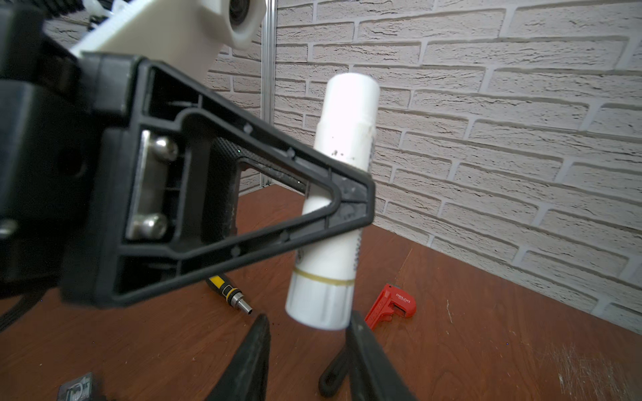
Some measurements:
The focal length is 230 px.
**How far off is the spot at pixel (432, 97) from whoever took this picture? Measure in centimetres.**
About 53.1 cm.

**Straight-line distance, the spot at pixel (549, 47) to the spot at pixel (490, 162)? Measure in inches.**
It's about 8.1 in.

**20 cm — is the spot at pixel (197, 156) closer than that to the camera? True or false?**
true

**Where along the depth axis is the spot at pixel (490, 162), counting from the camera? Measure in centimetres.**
I'd estimate 49.9 cm.

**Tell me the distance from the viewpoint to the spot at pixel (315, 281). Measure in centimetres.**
Roughly 7.9 cm from the viewpoint.

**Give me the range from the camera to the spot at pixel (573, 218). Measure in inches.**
Looks like 17.5 in.

